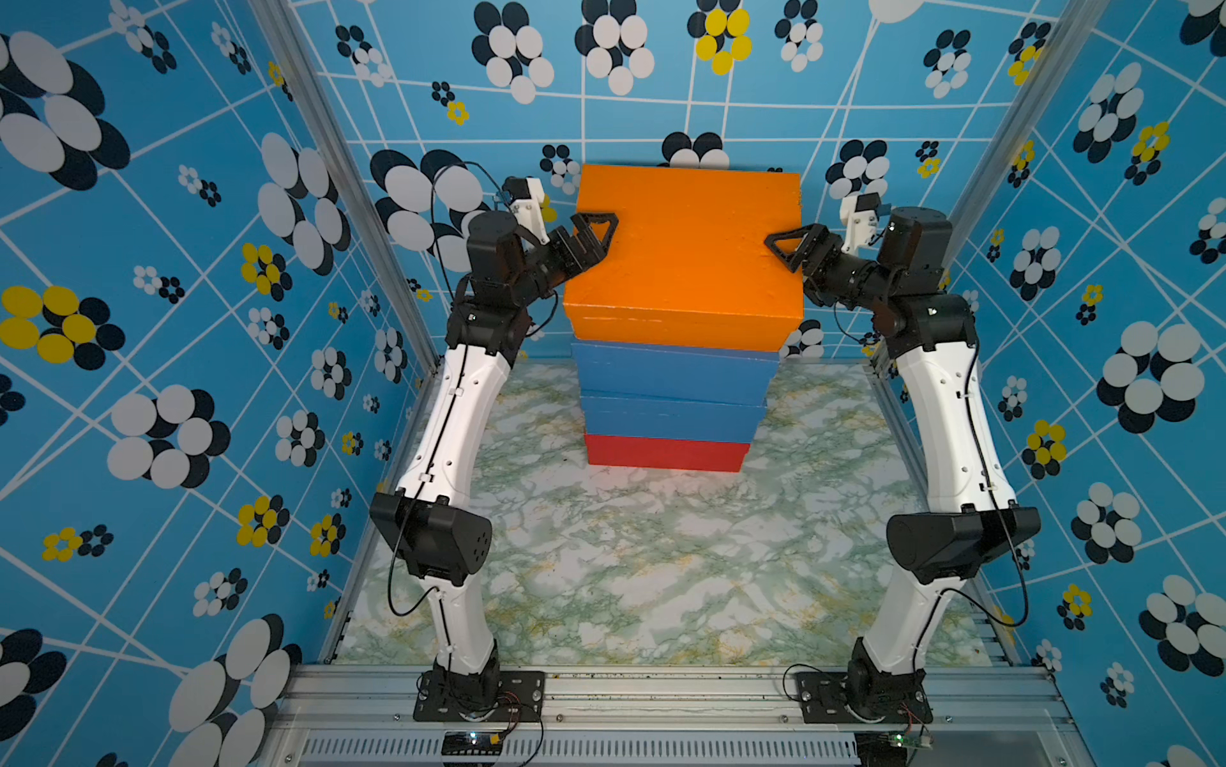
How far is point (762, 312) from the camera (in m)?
0.65
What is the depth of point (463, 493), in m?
0.50
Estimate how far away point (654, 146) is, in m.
0.87
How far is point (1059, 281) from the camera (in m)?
0.76
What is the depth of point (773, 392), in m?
1.16
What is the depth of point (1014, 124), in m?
0.80
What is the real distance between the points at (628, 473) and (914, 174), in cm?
81.3
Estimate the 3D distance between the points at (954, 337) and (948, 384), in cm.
5.5
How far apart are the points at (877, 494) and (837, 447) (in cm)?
12.9
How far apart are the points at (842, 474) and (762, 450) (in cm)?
17.5
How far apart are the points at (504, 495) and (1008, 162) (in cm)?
114.0
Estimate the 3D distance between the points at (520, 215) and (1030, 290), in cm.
85.6
